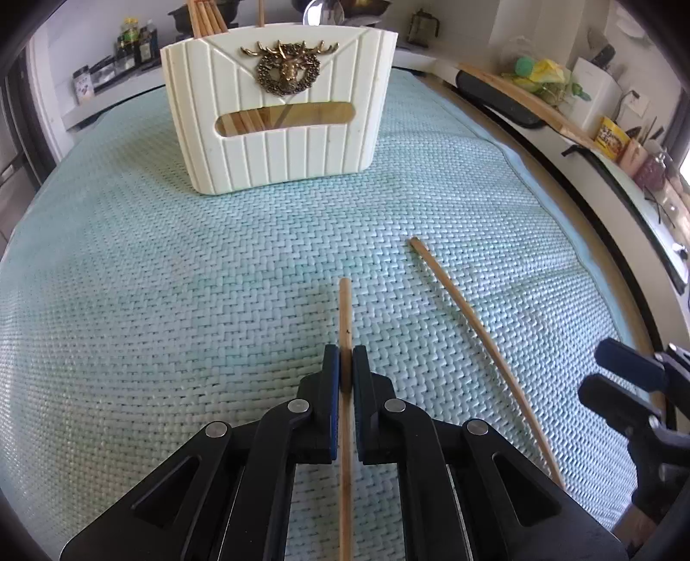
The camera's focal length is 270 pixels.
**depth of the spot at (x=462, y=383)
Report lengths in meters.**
approximately 0.127 meters

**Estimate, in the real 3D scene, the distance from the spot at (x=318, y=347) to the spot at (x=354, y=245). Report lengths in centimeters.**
approximately 7.0 centimeters

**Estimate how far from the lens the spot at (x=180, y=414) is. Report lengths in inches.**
approximately 4.0 inches

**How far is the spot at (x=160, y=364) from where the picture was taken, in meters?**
approximately 0.115 meters

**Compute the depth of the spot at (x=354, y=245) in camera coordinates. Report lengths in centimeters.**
approximately 16.8 centimeters

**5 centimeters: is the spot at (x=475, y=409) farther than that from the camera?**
yes

